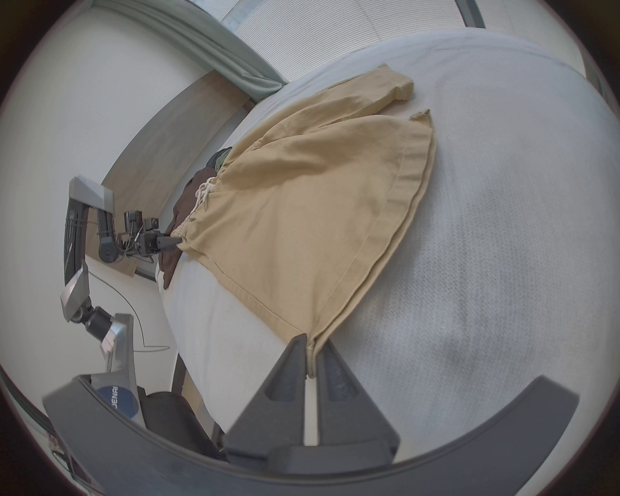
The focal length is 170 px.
the surface at (241, 369) z-depth	13.5 centimetres
the surface at (396, 384) camera range	6.6 centimetres
point-to-point distance the surface at (396, 384)–the surface at (232, 128)	140.9 centimetres
viewer distance to the surface at (378, 341)	8.5 centimetres
the surface at (241, 369) → the surface at (334, 265) length	13.6 centimetres
camera range to the surface at (397, 327)	8.1 centimetres
